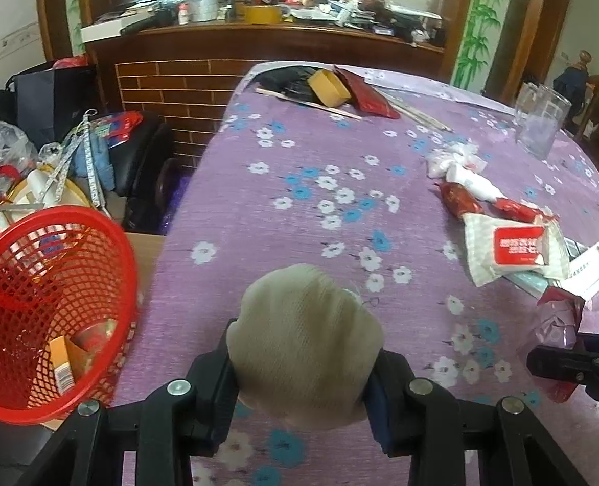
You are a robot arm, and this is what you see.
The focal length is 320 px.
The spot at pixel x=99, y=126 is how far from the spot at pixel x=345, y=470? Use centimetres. 110.2 centimetres
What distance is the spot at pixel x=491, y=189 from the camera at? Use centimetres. 35.4 centimetres
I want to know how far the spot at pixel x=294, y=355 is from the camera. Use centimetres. 8.3 centimetres
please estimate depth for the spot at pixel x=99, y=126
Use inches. 32.8 inches
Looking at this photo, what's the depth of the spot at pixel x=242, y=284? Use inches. 9.9 inches
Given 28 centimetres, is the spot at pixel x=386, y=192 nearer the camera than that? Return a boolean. false
